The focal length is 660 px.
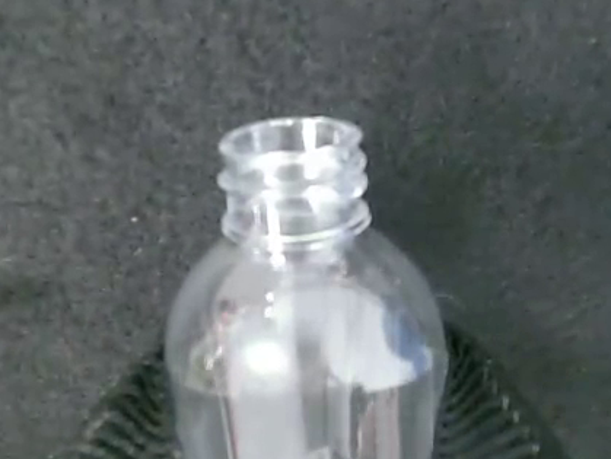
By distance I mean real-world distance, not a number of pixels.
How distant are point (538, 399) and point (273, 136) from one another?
8.3 cm

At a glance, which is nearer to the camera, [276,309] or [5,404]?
[276,309]

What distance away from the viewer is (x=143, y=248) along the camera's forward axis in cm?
13.3

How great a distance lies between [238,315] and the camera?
0.109 meters

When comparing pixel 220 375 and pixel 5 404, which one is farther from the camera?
pixel 5 404

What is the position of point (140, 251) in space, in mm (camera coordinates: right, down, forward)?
(-32, 4, 133)

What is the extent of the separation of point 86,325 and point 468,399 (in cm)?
8.1

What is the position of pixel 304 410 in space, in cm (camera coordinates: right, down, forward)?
(0.0, 2.9, 10.6)

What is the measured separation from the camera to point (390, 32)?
0.379ft

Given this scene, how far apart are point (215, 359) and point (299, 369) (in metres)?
0.014

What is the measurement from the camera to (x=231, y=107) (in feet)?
0.399

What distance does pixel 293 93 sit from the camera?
0.120 m

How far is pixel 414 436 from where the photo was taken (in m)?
0.109

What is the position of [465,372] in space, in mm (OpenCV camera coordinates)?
(27, 24, 110)

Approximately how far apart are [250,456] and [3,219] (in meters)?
0.067

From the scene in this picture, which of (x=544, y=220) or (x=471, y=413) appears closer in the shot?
(x=471, y=413)

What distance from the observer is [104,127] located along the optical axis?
0.124 meters

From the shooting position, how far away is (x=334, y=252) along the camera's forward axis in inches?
4.25

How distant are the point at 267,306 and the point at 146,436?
0.089 ft

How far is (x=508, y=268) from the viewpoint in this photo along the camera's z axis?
131 mm
